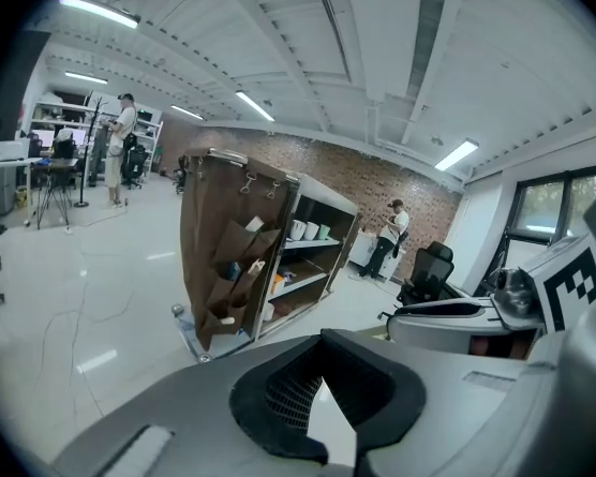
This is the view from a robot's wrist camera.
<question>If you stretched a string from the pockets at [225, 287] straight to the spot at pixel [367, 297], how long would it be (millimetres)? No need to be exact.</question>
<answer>Roughly 2102 millimeters</answer>
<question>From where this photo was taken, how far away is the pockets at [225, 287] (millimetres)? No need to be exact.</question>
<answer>Roughly 529 millimeters</answer>
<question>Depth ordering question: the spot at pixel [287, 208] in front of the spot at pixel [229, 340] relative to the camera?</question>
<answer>Yes</answer>
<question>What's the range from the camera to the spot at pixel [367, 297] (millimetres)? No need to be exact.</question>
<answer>Roughly 2091 millimeters</answer>
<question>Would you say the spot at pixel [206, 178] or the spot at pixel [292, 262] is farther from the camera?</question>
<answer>The spot at pixel [292, 262]</answer>
